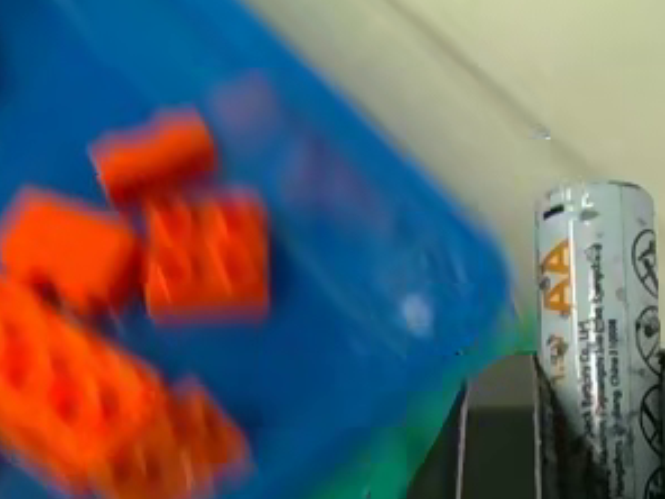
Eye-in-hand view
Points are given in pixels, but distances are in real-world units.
Please compute the straight-line distance between the spot at pixel (28, 207) and the spot at pixel (158, 210). Reply in plain English.
Straight line: 3.2 cm.
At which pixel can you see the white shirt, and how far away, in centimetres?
I don't see the white shirt anywhere in the frame.
What is the depth value of the spot at pixel (192, 443)? Reply in plain English.
Somewhere near 20.7 cm.
